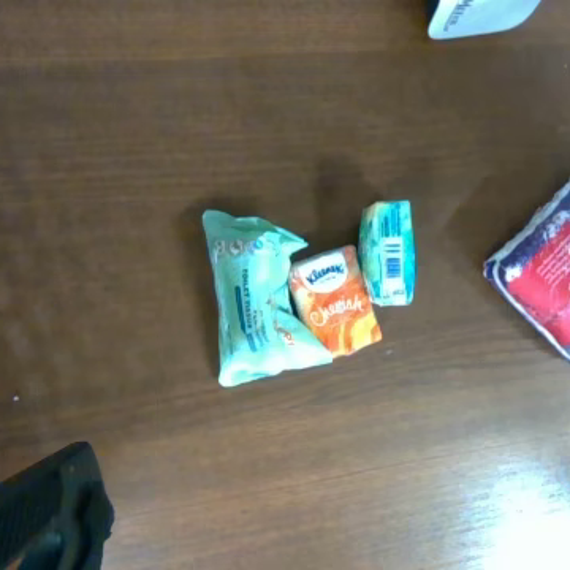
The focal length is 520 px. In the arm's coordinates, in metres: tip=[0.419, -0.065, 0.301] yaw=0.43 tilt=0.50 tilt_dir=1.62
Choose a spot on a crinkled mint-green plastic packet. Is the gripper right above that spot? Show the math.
Crinkled mint-green plastic packet: pixel (268, 342)
Spot straight below the gripper: (281, 335)
Offset right in the picture ≈ -0.008 m
Offset up in the picture ≈ -0.005 m
Picture right, in the arm's axes = (cos(yaw), sin(yaw)) = (cos(0.43), sin(0.43)) = (0.909, 0.417)
Picture up, in the arm's axes = (-sin(yaw), cos(yaw)) = (-0.417, 0.909)
Move = offset right × picture right + offset up × picture up = -0.008 × (0.909, 0.417) + (-0.005) × (-0.417, 0.909) = (-0.005, -0.008) m
Goal = tip + move = (0.419, -0.065) + (-0.005, -0.008) = (0.414, -0.073) m
Distance to move = √((-0.005)² + (-0.008)²) = 0.009 m
Lined up (within 0.02 m)? 0.009 < 0.02, so yes
